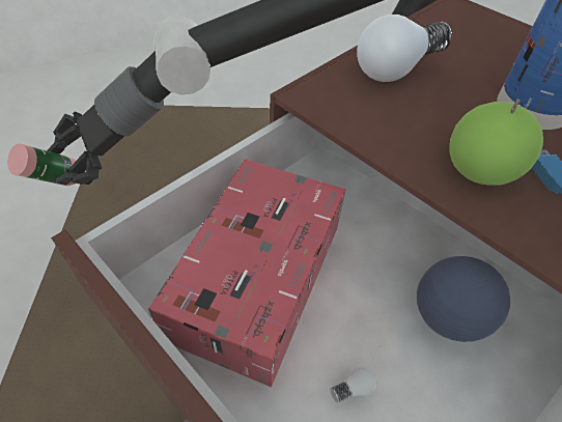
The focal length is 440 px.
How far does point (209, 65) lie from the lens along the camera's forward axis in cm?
62.2

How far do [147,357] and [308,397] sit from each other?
132 millimetres

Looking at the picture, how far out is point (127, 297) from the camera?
1.004ft

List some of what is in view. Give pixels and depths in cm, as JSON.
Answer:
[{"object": "plug", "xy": [554, 173], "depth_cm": 35.3}, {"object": "ball", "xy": [464, 299], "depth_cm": 32.0}, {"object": "bulb", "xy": [398, 46], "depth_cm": 40.0}]

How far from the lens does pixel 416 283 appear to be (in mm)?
397

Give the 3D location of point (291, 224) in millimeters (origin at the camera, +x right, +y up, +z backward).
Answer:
(8, -12, -363)

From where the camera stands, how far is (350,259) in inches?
16.21

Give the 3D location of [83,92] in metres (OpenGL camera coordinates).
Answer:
(-1.063, 0.629, -2.381)

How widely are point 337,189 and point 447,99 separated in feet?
0.457

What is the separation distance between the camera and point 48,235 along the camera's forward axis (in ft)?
5.771

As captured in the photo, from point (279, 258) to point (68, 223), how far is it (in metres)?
0.703

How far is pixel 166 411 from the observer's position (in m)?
0.658

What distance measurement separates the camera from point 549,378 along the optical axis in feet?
1.133

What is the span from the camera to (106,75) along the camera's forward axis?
2490 mm
